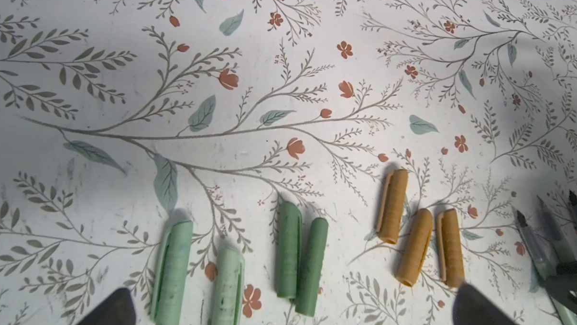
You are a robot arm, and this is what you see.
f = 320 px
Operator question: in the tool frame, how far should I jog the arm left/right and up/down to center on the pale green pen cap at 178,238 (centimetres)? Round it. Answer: It's 7 cm left and 6 cm down.
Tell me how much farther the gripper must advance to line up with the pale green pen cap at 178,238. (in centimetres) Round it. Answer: 9 cm.
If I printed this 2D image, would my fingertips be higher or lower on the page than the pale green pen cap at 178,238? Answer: In the 2D image, the fingertips appear lower than the pale green pen cap at 178,238.
